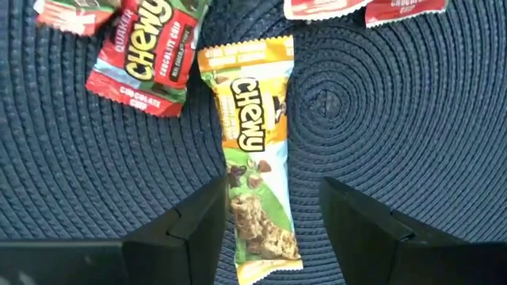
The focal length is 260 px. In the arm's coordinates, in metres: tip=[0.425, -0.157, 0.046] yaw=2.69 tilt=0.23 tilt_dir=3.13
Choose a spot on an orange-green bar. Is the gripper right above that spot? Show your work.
Orange-green bar: at (252, 162)
Where the gripper would land: (266, 171)
Gap right in the picture ≈ -0.007 m
Gap up in the picture ≈ 0.005 m
Picture right, in the arm's axes = (cos(yaw), sin(yaw)) = (cos(2.69), sin(2.69)) = (-0.900, 0.436)
Picture up, in the arm's axes = (-sin(yaw), cos(yaw)) = (-0.436, -0.900)
Move = gap right × picture right + gap up × picture up = -0.007 × (-0.900, 0.436) + 0.005 × (-0.436, -0.900) = (0.004, -0.008) m
Target = tip + move = (0.425, -0.157) + (0.004, -0.008) = (0.429, -0.165) m
Distance to move = √(0.004² + (-0.008)²) = 0.009 m
Lined up (within 0.02 m)? 0.009 < 0.02, so yes
